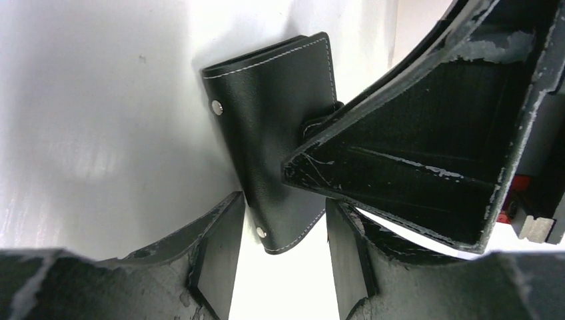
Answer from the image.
From the look of it, the spot at pixel x=331, y=238 is 4.9 inches from the camera.
Checking the spot at pixel x=292, y=109 against the spot at pixel x=540, y=116, the one with less depth is the spot at pixel x=540, y=116.
The spot at pixel x=272, y=91 sits 5.3 inches from the camera.
The image puts the spot at pixel x=66, y=33 at a depth of 3.6 inches.
A straight line from the spot at pixel x=66, y=33 to the spot at pixel x=331, y=238 would be 4.8 inches long.
The distance of the spot at pixel x=540, y=116 from the spot at pixel x=207, y=180 is about 5.1 inches.
The spot at pixel x=152, y=24 lies at roughly 4.3 inches from the camera.
